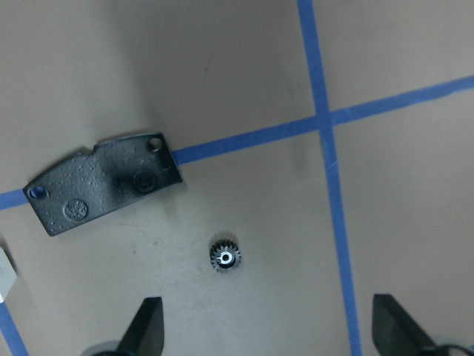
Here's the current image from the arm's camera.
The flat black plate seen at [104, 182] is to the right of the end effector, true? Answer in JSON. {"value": false}
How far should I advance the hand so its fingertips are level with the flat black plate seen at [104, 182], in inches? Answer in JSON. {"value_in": 2.4}
